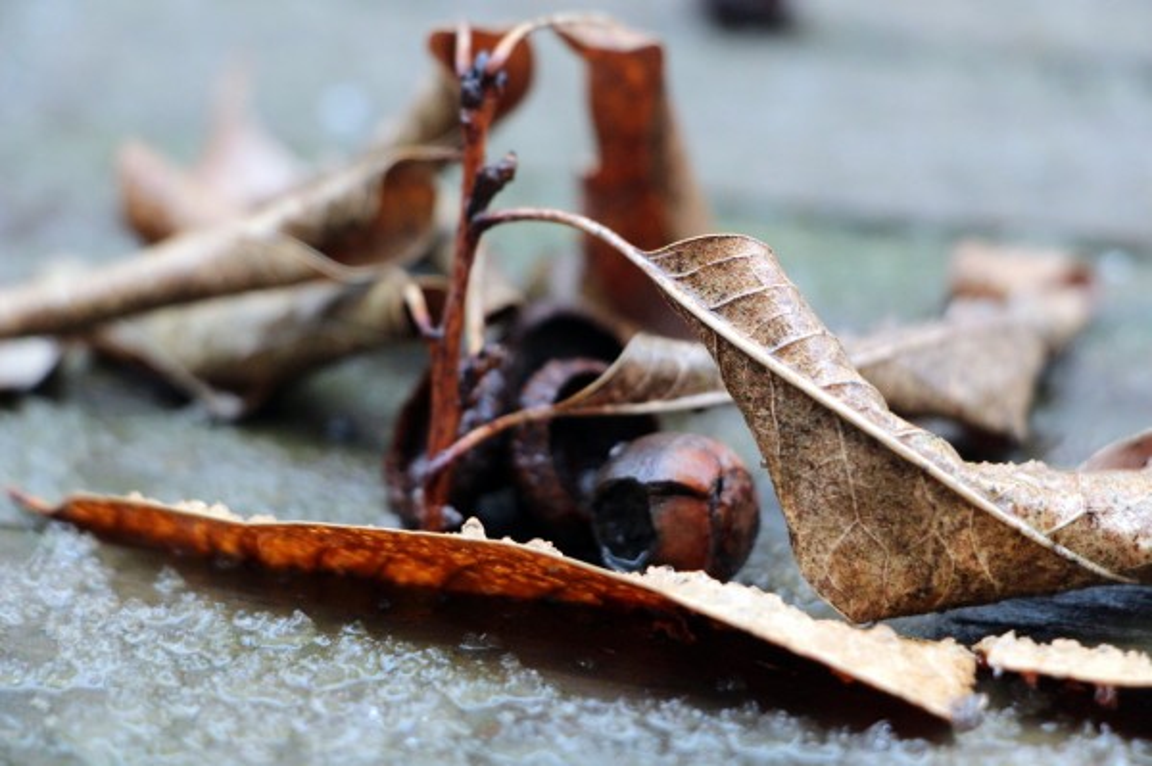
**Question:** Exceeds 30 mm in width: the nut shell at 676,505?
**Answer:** no

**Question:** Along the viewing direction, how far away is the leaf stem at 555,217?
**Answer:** 17.5 cm

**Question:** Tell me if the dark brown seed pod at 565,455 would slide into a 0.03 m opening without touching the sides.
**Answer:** yes

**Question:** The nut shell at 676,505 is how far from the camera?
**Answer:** 16.8 cm

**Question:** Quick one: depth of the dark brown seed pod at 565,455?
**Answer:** 18.5 cm

